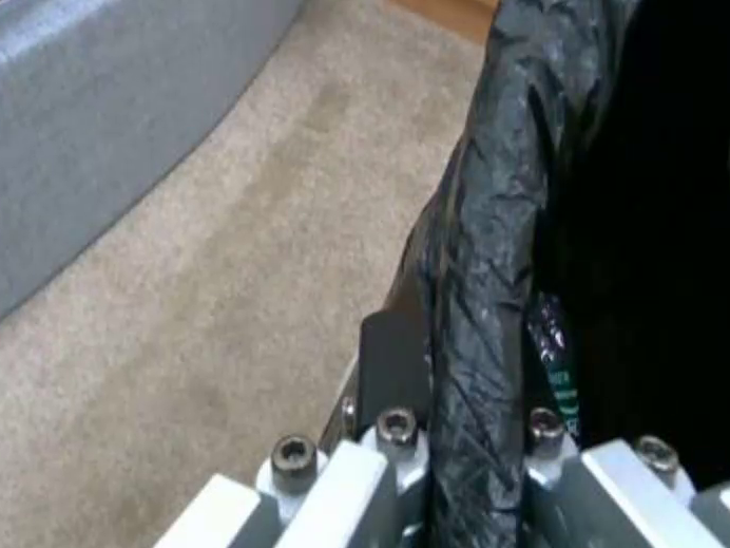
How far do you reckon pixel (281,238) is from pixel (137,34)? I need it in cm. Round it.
20 centimetres
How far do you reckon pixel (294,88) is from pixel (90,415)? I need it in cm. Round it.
40 centimetres
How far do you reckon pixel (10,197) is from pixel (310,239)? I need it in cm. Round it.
27 centimetres
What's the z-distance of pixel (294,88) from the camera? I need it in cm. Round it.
71 centimetres
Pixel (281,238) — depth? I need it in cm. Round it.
58 centimetres
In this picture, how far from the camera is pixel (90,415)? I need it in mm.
454 millimetres
